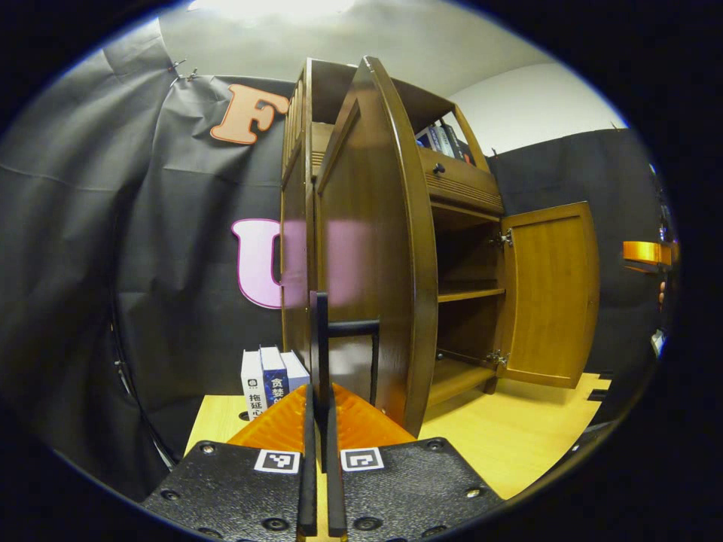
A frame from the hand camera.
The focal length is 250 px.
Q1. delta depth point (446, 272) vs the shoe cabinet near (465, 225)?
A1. around 15.8 cm

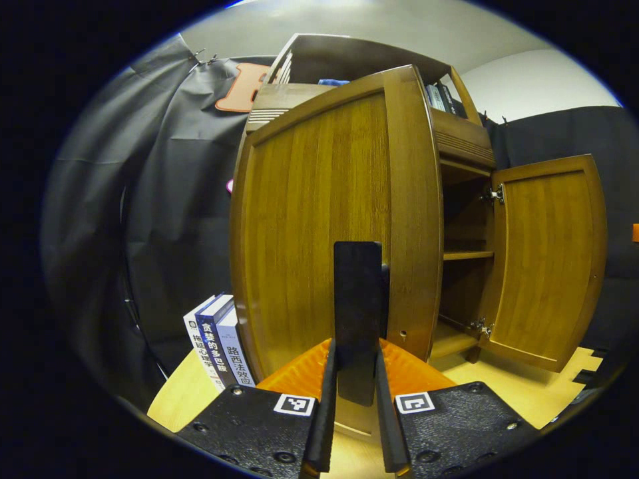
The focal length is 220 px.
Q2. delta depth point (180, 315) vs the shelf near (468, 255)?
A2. around 17.2 cm

